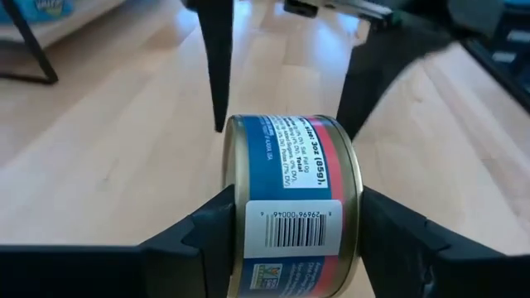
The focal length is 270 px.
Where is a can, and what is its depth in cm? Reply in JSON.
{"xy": [291, 170], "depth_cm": 9.5}
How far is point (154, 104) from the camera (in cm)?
26.1
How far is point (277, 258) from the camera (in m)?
0.091
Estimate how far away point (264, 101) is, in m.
0.280
